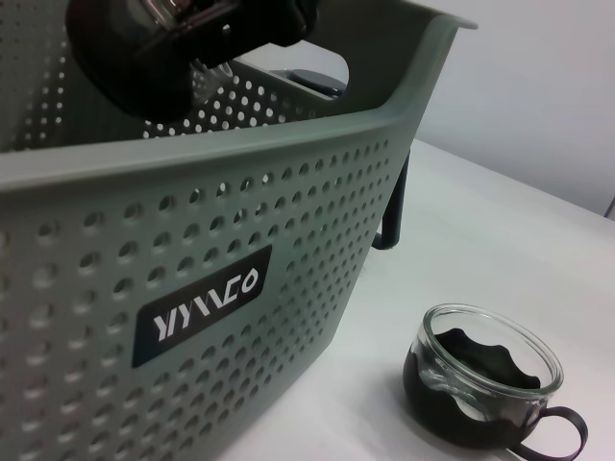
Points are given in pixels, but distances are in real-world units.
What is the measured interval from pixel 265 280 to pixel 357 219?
0.07 metres

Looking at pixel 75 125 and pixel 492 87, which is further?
pixel 492 87

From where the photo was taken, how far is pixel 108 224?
129 millimetres

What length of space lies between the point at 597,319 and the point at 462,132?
1.476 ft

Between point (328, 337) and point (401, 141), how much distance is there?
0.12m

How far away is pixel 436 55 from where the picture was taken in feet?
0.76

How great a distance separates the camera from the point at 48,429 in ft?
0.48

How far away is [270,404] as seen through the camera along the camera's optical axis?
278mm

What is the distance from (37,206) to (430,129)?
0.84m

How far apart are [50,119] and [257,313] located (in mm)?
256

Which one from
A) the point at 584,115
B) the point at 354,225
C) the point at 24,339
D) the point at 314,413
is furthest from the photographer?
the point at 584,115

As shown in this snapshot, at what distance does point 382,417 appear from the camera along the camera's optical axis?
30.9cm

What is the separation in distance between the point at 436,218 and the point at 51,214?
52.2cm

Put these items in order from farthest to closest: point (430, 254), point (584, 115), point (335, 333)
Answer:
1. point (584, 115)
2. point (430, 254)
3. point (335, 333)

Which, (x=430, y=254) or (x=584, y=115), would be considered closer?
(x=430, y=254)

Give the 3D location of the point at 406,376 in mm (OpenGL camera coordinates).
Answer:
(58, -78, -321)

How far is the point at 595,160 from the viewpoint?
0.81 meters

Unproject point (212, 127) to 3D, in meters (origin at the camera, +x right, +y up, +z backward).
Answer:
(-0.059, 0.072, -0.391)

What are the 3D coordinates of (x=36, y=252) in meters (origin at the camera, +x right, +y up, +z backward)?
(-0.053, -0.003, -0.118)

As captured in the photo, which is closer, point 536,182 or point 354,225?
point 354,225

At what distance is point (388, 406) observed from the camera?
318 mm

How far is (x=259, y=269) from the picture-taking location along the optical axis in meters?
0.20

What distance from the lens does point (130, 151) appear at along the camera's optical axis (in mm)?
120
